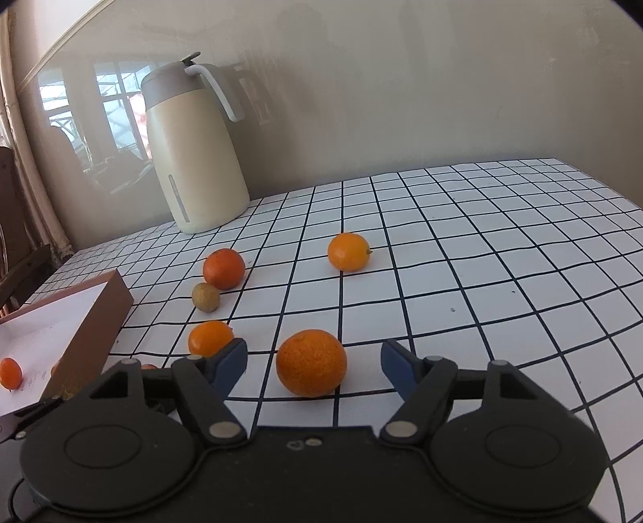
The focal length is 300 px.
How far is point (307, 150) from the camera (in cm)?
49.0
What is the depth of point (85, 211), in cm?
60.0
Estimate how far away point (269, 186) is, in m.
0.532
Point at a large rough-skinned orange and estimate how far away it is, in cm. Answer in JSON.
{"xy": [311, 362], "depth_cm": 15.1}
